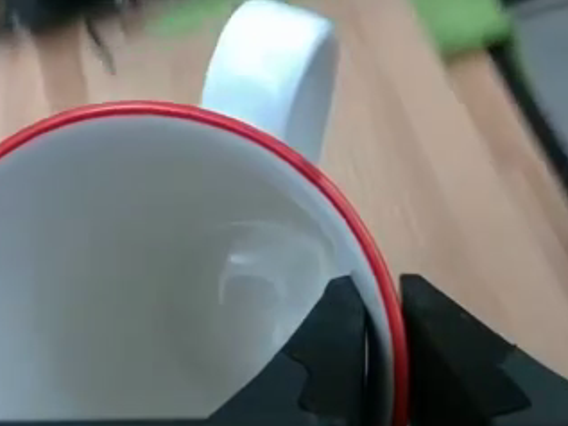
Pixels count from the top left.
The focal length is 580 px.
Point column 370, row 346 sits 0.090 m from the camera.
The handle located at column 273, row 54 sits 0.099 m from the camera.
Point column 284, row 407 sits 0.061 m from the camera.
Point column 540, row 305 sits 0.278 m from the camera.
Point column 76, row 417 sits 0.126 m from the camera.
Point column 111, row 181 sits 0.115 m from the camera.
